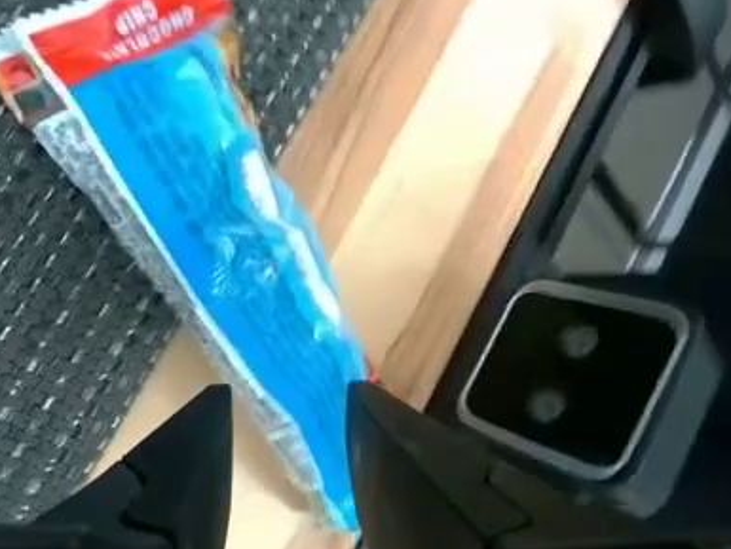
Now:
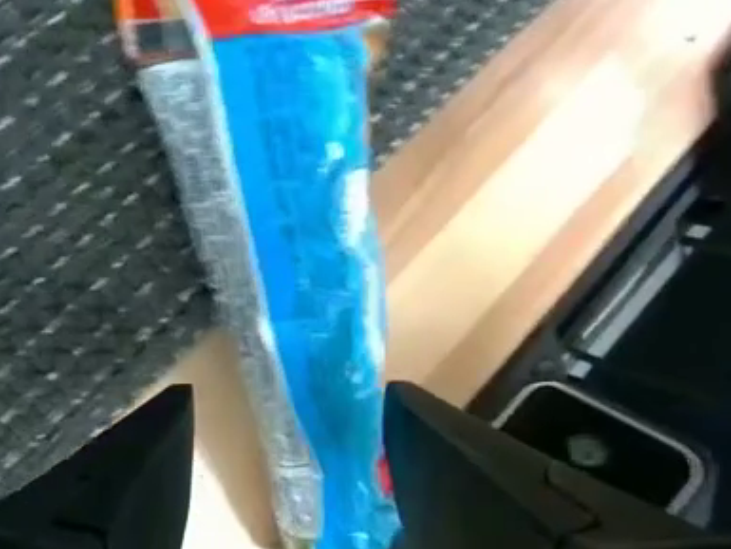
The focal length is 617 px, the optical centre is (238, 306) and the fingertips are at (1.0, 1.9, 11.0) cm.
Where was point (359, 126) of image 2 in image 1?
[237, 114]
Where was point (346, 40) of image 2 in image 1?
[197, 47]
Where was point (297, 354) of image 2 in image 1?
[244, 331]
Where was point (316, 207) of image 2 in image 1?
[214, 197]
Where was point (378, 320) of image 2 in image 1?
[322, 278]
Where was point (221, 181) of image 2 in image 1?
[123, 201]
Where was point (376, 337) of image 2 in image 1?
[325, 294]
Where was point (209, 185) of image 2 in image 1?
[118, 206]
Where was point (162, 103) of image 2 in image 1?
[57, 151]
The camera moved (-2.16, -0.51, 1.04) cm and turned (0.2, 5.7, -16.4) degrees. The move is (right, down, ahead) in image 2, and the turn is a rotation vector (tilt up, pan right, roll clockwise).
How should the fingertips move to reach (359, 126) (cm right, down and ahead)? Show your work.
In image 1: (237, 114)
Lens distortion: small
With the camera's turn undone = (237, 114) rotated by (-0.2, -5.7, 16.4) degrees = (230, 115)
Parallax in x = 230 - 359 = -129 px
Pixels from centre = 230 - 238 = -8 px
Depth = (focal length * move right - pixels from centre * move ahead) / parallax = (617 * (-2.16) - (-8) * 1.04) / (-129) = (-1332.72 - (-8.32)) / (-129) = -1324.4 / (-129) = 10.3 cm
Right of the camera = (x - centre x) * depth / focal length = (359 - 238) * 10.3 / 617 = 2.0 cm
Down from the camera = (y - centre y) * depth / focal length = (126 - 306) * 10.3 / 617 = -3.0 cm
From the fingertips = (right, down, depth) - fingertips = (2.0, -3.0, 10.3) - (1.0, 1.9, 11.0) = (1.0, -4.9, -0.7) cm
If I closed now, would that point be between the fingertips? no
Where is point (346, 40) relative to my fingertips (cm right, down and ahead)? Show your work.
In image 1: (197, 47)
Lens distortion: small
With the camera's turn undone = (197, 47) rotated by (-0.2, -5.7, 16.4) degrees = (211, 38)
Parallax in x = 211 - 346 = -135 px
Pixels from centre = 211 - 238 = -27 px
Depth = (focal length * move right - pixels from centre * move ahead) / parallax = (617 * (-2.16) - (-27) * 1.04) / (-135) = (-1332.72 - (-28.08)) / (-135) = -1304.64 / (-135) = 9.7 cm
Right of the camera = (x - centre x) * depth / focal length = (346 - 238) * 9.7 / 617 = 1.7 cm
Down from the camera = (y - centre y) * depth / focal length = (40 - 306) * 9.7 / 617 = -4.2 cm
From the fingertips = (right, down, depth) - fingertips = (1.7, -4.2, 9.7) - (1.0, 1.9, 11.0) = (0.7, -6.1, -1.3) cm
If I closed now, would that point be between the fingertips? no
